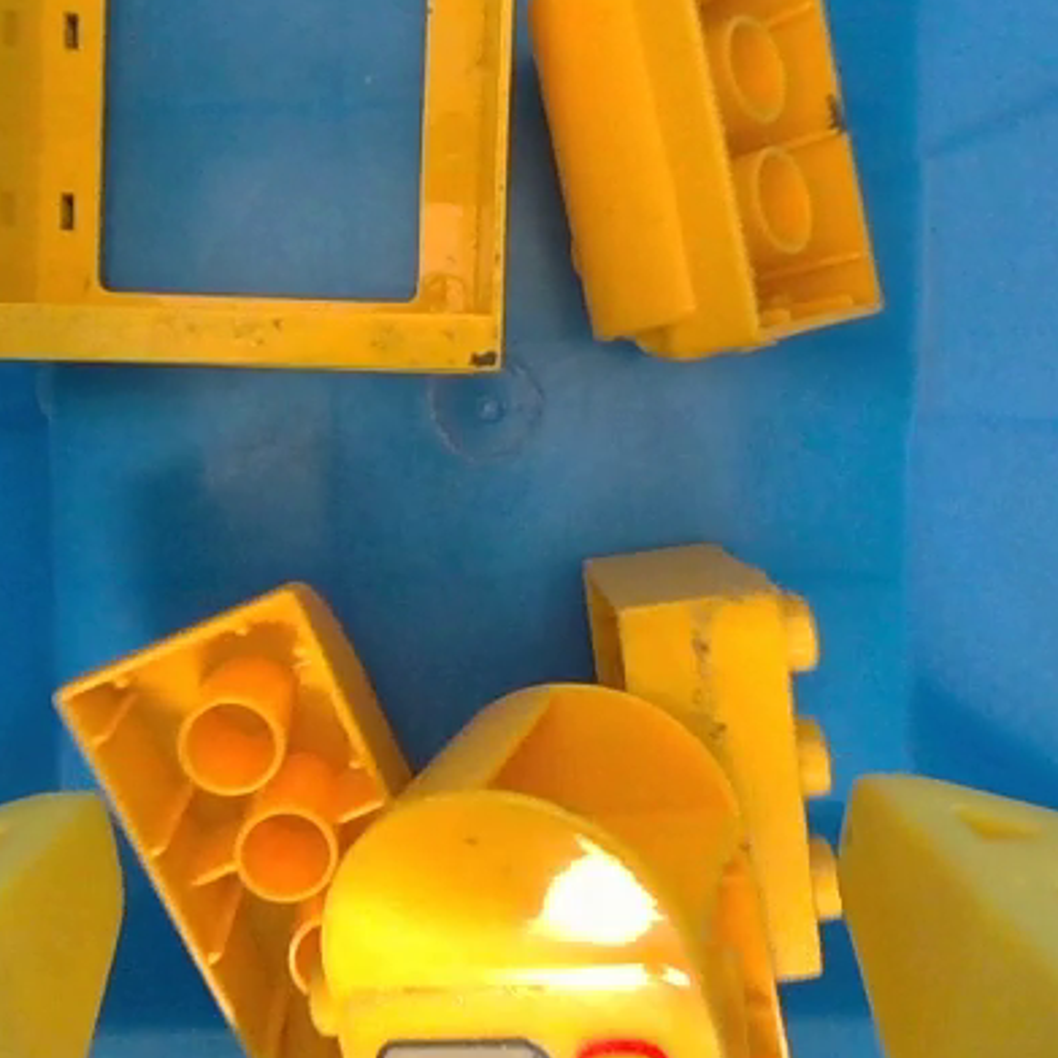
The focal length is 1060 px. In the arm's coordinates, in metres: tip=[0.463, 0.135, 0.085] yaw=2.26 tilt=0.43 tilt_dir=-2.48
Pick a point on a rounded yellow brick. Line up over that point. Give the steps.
Rounded yellow brick: at (545, 894)
Where the gripper would land: (477, 810)
Offset right in the picture ~ 0.006 m
Offset up in the picture ~ -0.007 m
Picture right, in the arm's axes = (cos(yaw), sin(yaw)) = (cos(2.26), sin(2.26)) = (-0.636, 0.772)
Picture up, in the arm's axes = (-sin(yaw), cos(yaw)) = (-0.772, -0.636)
Move = offset right * picture right + offset up * picture up = 0.006 * (-0.636, 0.772) + (-0.007) * (-0.772, -0.636) = (0.002, 0.009) m
Goal = tip + move = (0.463, 0.135) + (0.002, 0.009) = (0.465, 0.144) m
Distance to move = sqrt(0.002**2 + 0.009**2) = 0.009 m
Lined up to begin with (within 0.02 m)? 0.009 < 0.02, so yes
